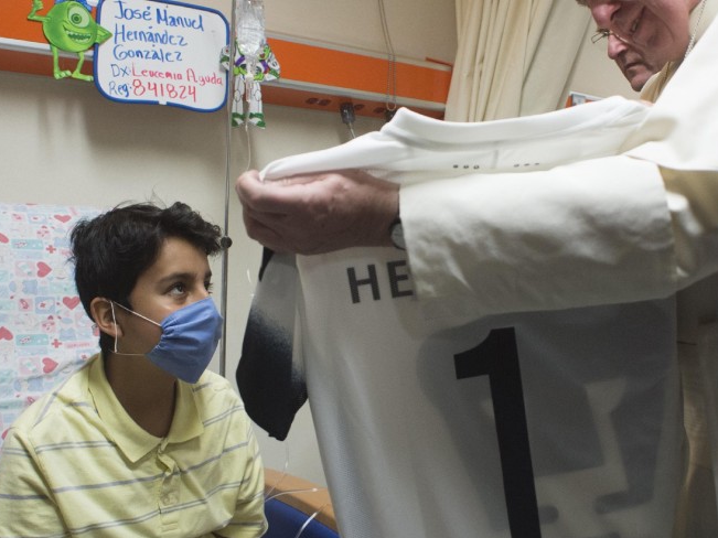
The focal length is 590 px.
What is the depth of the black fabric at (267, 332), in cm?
74.9
